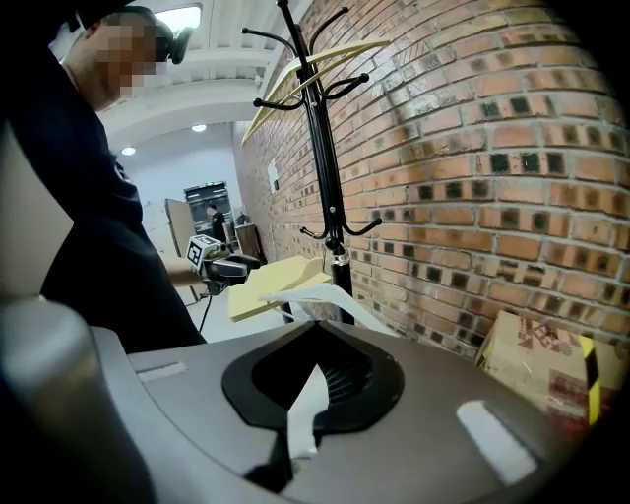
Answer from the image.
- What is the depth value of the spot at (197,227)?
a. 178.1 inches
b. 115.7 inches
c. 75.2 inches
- a. 178.1 inches
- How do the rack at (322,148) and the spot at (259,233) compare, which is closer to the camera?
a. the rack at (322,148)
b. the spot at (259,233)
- a. the rack at (322,148)
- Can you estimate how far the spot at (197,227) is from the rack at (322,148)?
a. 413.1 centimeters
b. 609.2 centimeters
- b. 609.2 centimeters
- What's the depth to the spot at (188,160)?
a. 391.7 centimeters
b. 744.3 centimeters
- a. 391.7 centimeters
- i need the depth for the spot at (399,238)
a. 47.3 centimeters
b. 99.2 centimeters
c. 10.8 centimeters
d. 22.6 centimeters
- a. 47.3 centimeters
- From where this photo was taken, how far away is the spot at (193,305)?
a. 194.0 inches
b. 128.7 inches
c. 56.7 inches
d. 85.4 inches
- d. 85.4 inches
